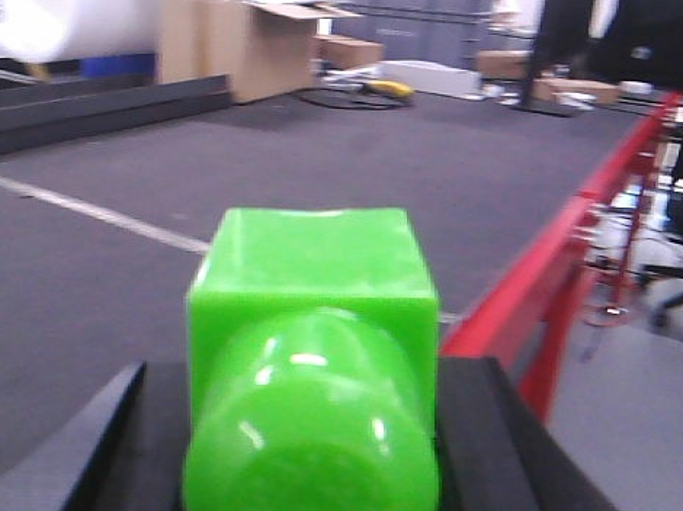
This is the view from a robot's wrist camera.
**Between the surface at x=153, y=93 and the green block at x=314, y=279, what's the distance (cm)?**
140.3

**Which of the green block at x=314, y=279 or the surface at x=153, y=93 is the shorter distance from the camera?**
green block at x=314, y=279

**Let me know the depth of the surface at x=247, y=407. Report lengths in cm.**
8.3

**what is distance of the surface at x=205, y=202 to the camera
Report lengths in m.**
1.056

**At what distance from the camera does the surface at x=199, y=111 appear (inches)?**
62.2

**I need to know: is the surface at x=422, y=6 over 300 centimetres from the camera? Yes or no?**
no

